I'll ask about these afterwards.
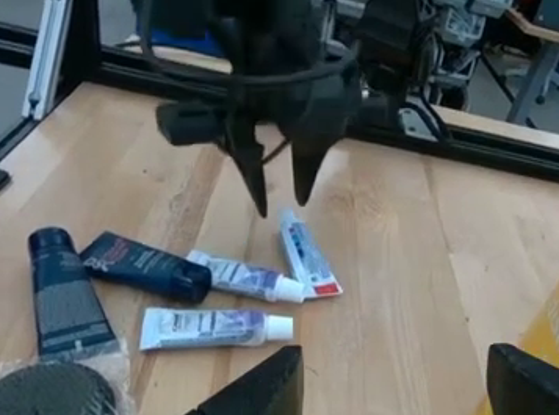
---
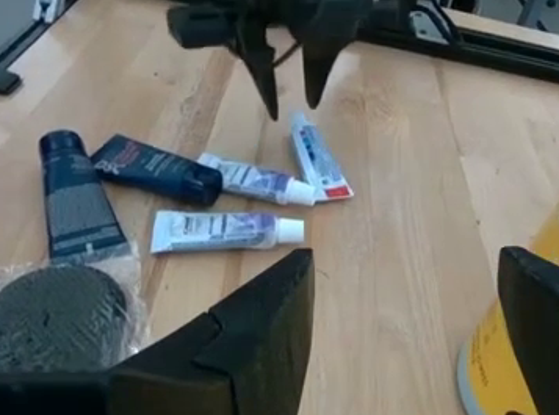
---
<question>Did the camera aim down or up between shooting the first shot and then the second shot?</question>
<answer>down</answer>
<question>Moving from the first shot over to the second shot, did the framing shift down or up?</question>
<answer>down</answer>
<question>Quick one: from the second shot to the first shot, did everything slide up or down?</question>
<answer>down</answer>
